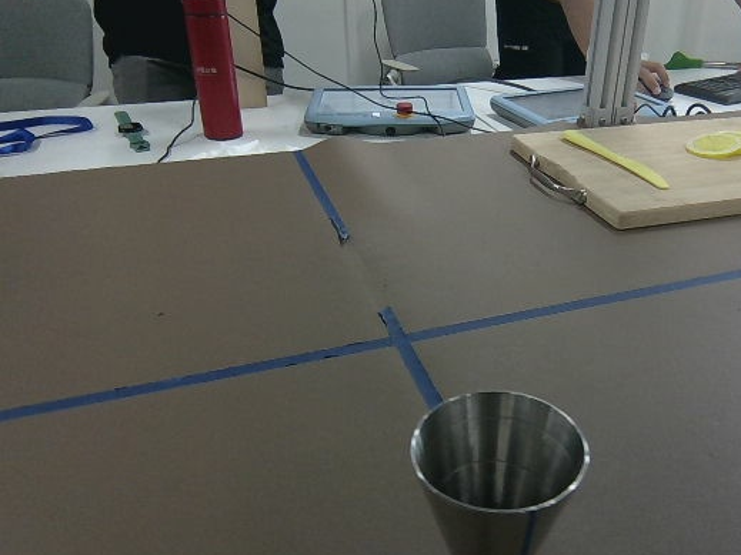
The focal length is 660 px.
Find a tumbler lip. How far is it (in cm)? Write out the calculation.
Position in the image: (417, 433)
Opposite edges: (410, 452), (588, 452)
Size in the image = 588 − 410 = 178 px
True size ≈ 4.8 cm
Depth = focal length × true size / size in the image = 660 × 4.8 / 178 = 17.8 cm
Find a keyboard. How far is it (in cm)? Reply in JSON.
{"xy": [734, 89], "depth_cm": 144.6}
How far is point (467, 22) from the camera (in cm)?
249.6
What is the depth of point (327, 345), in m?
0.42
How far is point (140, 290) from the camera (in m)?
0.48
